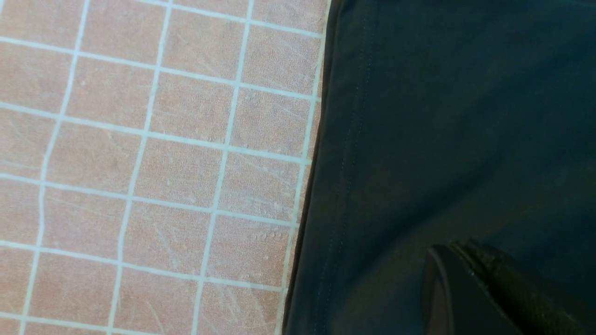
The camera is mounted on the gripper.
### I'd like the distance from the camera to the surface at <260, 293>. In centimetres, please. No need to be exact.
25 centimetres.

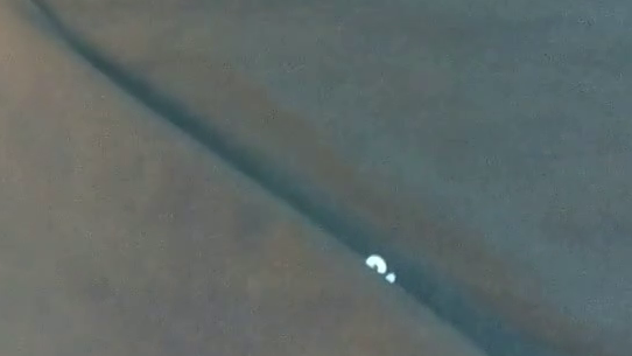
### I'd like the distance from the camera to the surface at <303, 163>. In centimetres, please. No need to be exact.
34 centimetres.

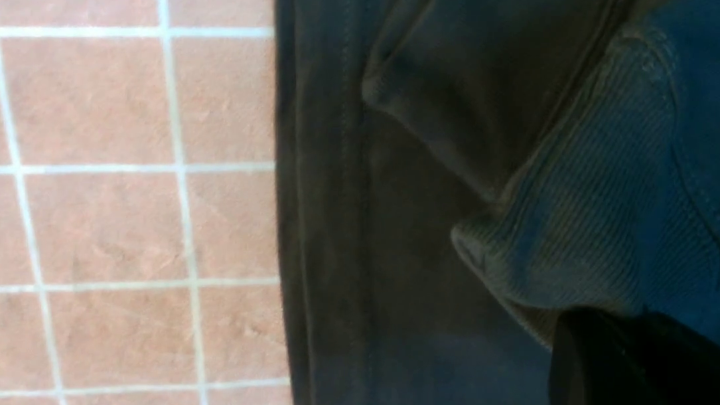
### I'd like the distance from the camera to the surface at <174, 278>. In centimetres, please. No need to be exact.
20 centimetres.

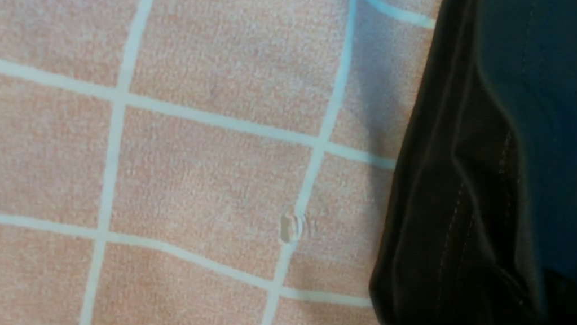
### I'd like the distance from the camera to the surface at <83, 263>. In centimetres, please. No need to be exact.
13 centimetres.

